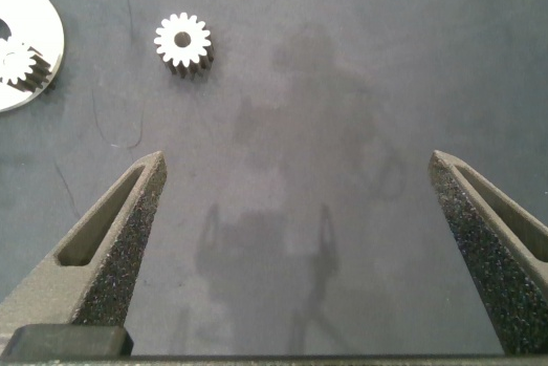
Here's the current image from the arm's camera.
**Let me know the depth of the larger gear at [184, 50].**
0.302 metres

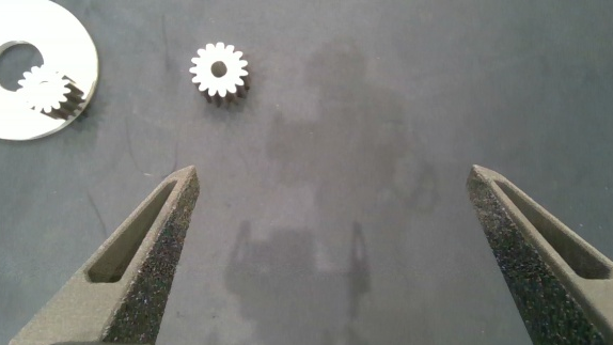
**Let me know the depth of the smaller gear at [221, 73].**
0.317 metres

